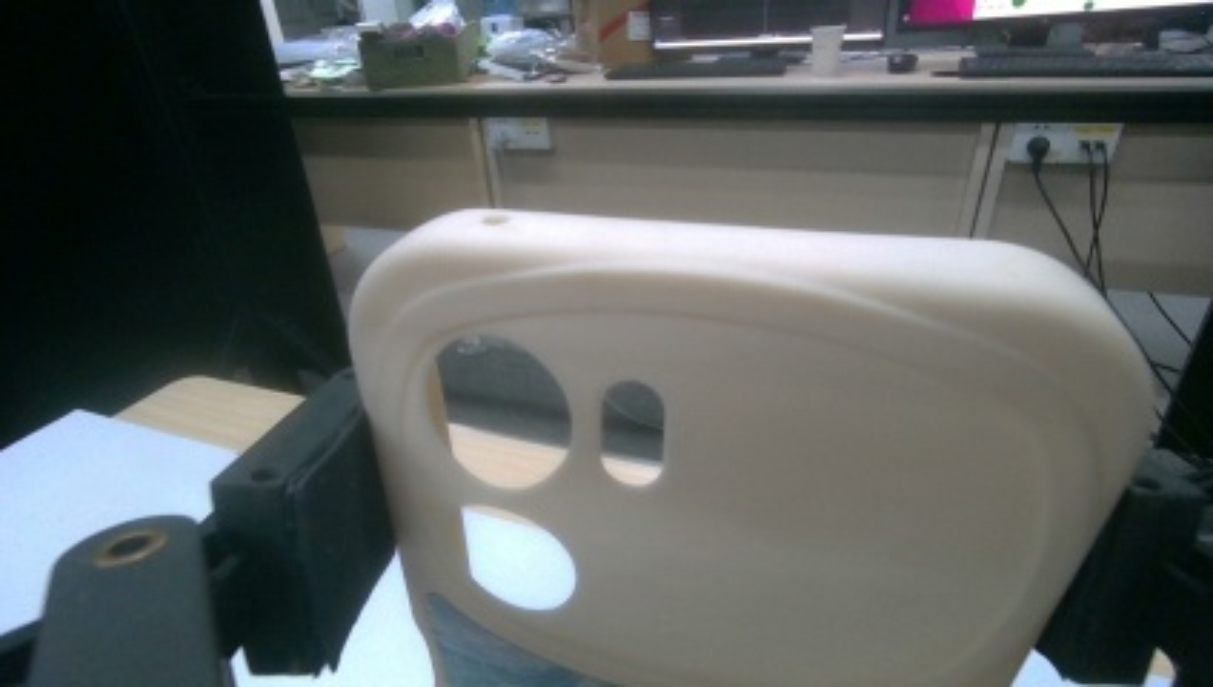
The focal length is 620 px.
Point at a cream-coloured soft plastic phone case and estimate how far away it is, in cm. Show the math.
Position in the image: (745, 462)
Edges: (376, 436), (1127, 483)
Span in the image = sqrt((1127 - 376)^2 + (483 - 436)^2) = 752 px
Real span: about 8.3 cm
Distance = focal length * real span / span in the image = 620 * 8.3 / 752 = 6.8 cm
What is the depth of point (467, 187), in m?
1.74
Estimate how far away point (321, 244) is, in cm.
137.0
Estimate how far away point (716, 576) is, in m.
0.07
